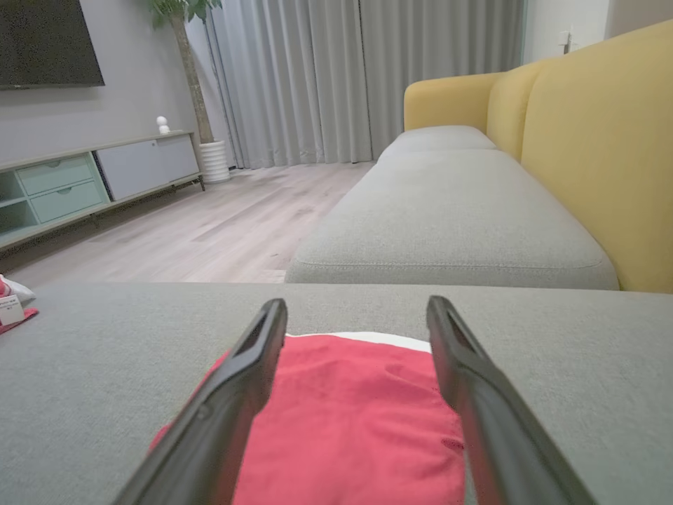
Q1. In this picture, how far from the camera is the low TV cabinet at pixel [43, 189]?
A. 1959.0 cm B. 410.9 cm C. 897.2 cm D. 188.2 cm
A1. D. 188.2 cm

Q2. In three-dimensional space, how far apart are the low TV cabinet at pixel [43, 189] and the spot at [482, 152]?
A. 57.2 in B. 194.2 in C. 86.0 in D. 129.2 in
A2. C. 86.0 in

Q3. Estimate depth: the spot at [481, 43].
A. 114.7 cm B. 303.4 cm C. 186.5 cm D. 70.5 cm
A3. B. 303.4 cm

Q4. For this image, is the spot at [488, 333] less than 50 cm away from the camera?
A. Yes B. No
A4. A. Yes

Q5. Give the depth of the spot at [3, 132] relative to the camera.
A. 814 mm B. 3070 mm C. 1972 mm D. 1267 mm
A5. C. 1972 mm

